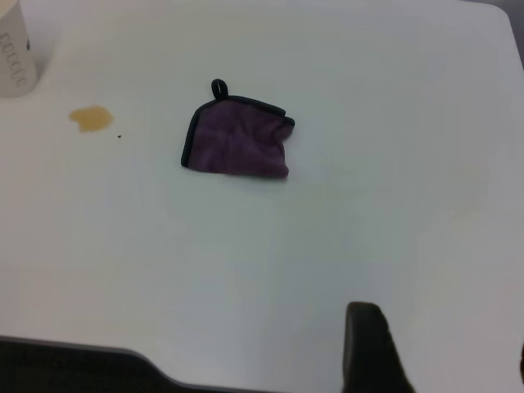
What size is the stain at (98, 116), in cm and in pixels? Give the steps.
True size ≈ 4.2 cm
Endpoints: (76, 122), (112, 114)
Apparent size = √((112 - 76)² + (122 - 114)²) = 37 px
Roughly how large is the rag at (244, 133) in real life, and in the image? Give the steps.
True size ≈ 11.2 cm
Endpoints: (191, 121), (283, 142)
Apparent size = √((283 - 191)² + (142 - 121)²) = 94 px
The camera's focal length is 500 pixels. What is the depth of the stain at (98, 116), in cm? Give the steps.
Distance from the camera = focal length · true size / apparent size = 500 · 4.2 / 37 = 56.8 cm
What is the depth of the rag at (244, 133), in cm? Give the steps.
Distance from the camera = focal length · true size / apparent size = 500 · 11.2 / 94 = 59.6 cm
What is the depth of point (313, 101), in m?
0.62
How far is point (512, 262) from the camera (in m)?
0.53
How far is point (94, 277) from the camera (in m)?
0.49
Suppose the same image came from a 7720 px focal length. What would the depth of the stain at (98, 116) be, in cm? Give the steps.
Distance from the camera = focal length · true size / apparent size = 7720 · 4.2 / 37 = 876.3 cm
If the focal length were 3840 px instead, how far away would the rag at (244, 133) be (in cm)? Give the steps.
Distance from the camera = focal length · true size / apparent size = 3840 · 11.2 / 94 = 457.5 cm
